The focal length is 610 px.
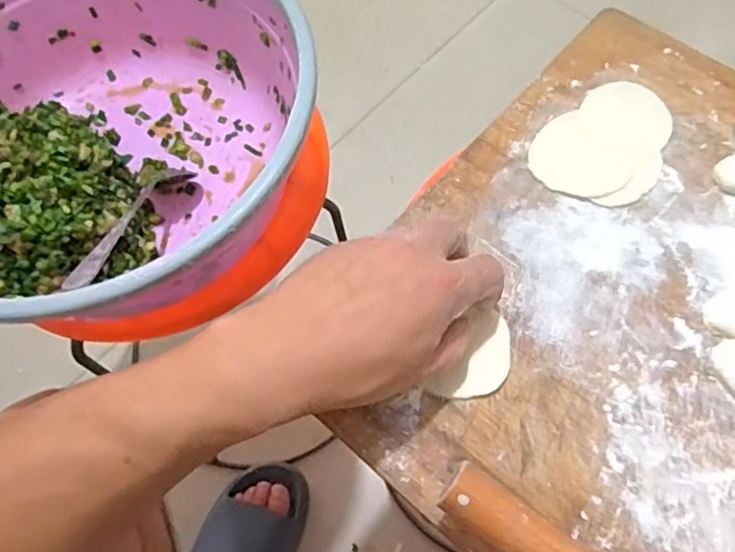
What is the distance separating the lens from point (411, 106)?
3.502ft

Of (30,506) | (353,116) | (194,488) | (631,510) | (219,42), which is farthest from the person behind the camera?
(353,116)

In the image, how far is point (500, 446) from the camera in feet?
1.135

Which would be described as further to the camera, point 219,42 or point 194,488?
point 194,488

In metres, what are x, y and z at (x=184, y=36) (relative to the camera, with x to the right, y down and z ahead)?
(-0.146, -0.191, 0.488)

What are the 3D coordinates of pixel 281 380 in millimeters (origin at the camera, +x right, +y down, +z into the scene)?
(-38, 47, 276)

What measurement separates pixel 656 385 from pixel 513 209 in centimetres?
14.1

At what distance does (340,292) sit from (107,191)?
0.221 metres

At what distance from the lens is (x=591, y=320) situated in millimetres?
374

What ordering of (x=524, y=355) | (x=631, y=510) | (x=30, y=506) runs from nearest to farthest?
(x=30, y=506)
(x=631, y=510)
(x=524, y=355)

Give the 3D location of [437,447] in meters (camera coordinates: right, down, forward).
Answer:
(0.040, 0.097, 0.348)

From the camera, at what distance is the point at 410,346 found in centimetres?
29.8

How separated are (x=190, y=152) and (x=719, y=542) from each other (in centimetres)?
42.8

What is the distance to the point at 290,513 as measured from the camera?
0.747 meters

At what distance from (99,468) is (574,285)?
28.3 cm

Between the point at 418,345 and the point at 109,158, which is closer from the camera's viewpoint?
the point at 418,345

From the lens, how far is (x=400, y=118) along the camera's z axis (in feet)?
3.462

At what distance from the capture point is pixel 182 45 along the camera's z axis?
49.2 cm

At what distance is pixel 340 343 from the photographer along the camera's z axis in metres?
0.283

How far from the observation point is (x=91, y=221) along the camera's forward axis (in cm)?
39.9

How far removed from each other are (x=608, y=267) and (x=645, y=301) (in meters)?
0.030

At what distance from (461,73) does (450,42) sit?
75mm
